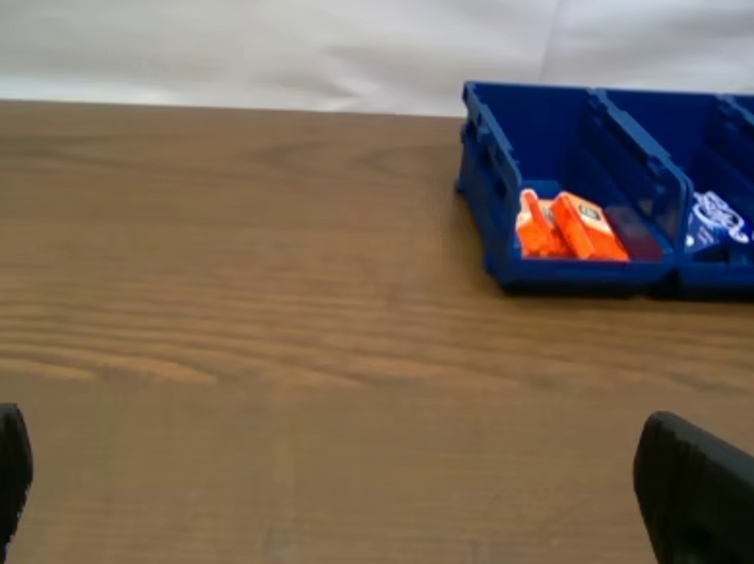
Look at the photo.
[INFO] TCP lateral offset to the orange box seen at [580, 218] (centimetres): 14 to the right
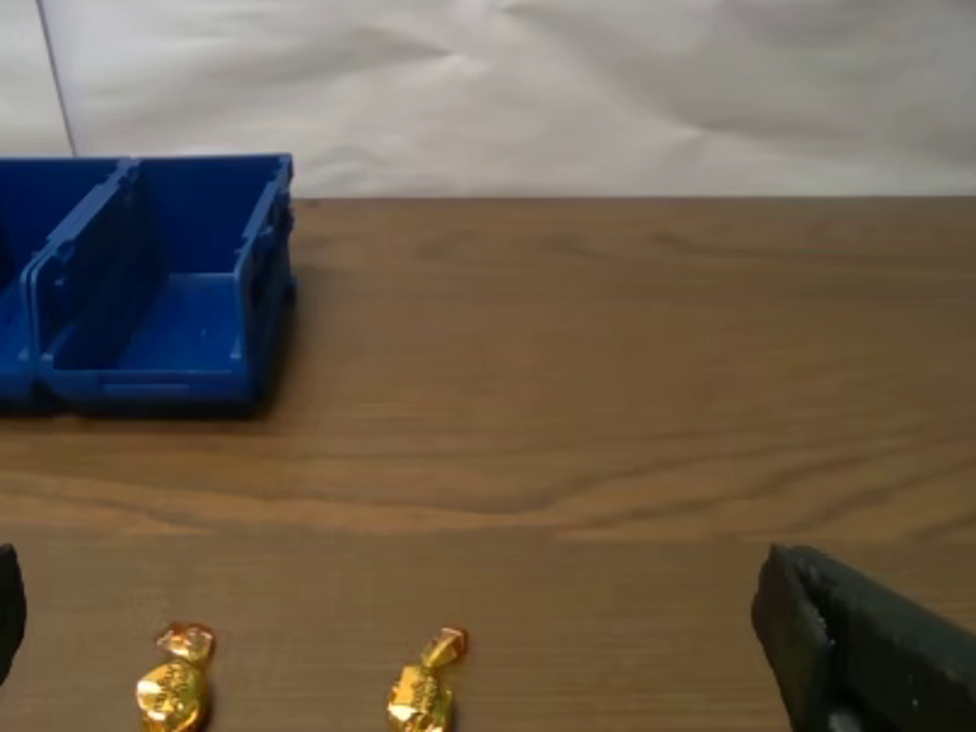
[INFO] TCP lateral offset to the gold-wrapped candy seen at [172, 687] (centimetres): 8 to the left
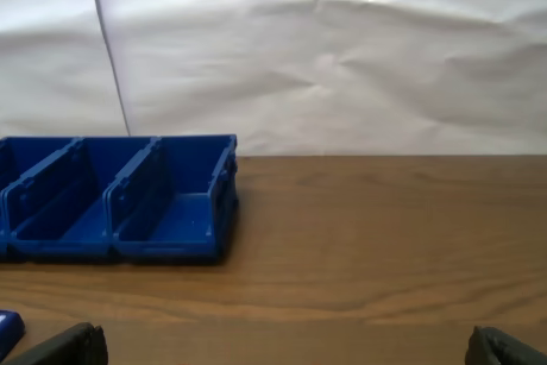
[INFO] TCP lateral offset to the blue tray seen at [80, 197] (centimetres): 25 to the left
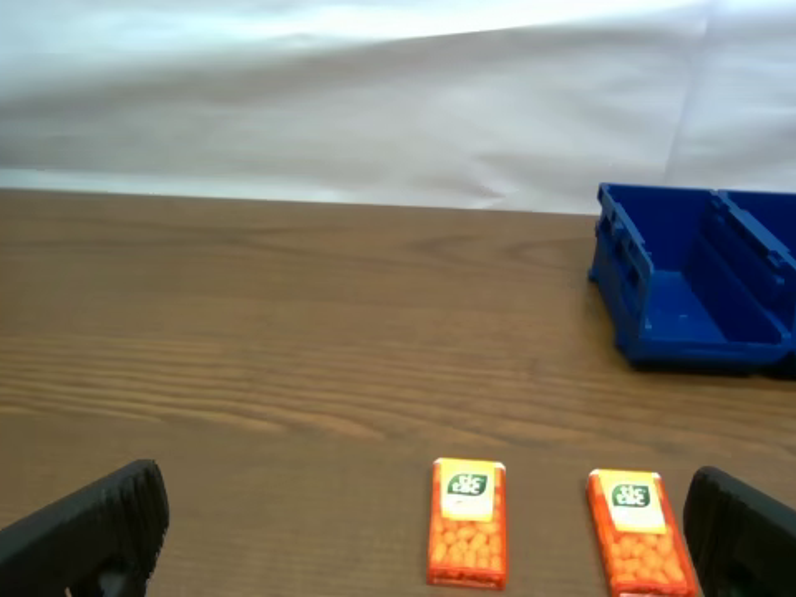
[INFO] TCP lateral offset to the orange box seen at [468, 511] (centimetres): 2 to the right
